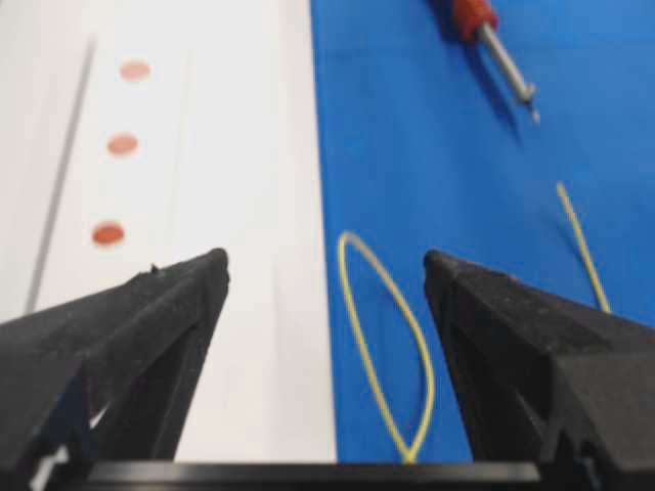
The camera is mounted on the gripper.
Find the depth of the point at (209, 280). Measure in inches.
5.6 in.
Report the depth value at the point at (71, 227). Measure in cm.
34.0 cm.
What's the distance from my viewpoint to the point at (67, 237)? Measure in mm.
336 mm.
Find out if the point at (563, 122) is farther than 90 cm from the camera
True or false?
False.
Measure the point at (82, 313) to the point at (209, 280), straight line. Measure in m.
0.045 m.
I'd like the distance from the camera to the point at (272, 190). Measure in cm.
38.2 cm.
